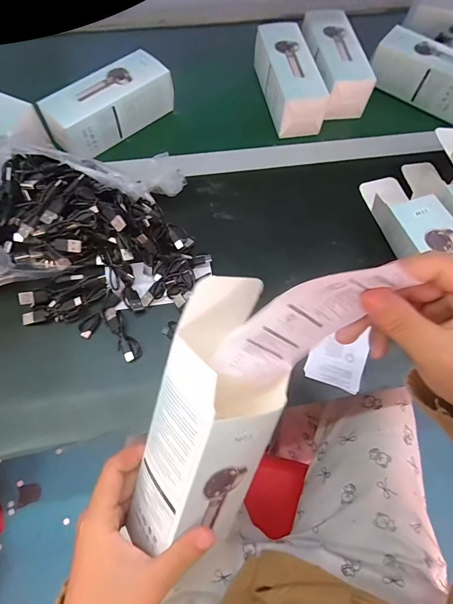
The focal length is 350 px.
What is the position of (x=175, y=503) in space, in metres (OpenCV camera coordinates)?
(-0.034, 0.133, 0.233)

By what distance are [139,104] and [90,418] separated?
0.397 meters

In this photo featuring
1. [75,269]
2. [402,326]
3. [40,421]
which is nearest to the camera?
[402,326]

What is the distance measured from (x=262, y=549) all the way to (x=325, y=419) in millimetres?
210

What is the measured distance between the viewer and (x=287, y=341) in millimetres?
214

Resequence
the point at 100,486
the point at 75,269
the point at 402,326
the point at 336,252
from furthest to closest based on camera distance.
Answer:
the point at 336,252 > the point at 75,269 > the point at 100,486 > the point at 402,326

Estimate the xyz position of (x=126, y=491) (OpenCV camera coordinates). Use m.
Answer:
(-0.078, 0.147, 0.274)

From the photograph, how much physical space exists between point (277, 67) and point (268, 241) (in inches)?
9.90

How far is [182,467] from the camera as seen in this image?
0.228 m

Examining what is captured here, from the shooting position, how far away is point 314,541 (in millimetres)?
446

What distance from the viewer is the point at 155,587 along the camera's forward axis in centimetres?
23.3

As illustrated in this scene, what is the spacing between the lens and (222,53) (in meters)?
0.617

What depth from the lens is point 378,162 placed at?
0.477 m

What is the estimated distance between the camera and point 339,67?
0.477 meters

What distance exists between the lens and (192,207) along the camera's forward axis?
1.457 ft

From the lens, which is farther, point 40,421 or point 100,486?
point 40,421

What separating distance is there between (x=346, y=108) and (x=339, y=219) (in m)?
0.183

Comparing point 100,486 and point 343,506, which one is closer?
point 100,486

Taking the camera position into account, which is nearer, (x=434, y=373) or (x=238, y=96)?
(x=434, y=373)

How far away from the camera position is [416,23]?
1.893 ft

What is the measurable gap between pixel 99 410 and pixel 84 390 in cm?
2.9

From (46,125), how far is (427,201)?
0.479 m

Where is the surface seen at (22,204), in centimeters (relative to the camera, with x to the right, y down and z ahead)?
(-21.2, -10.2, 36.6)
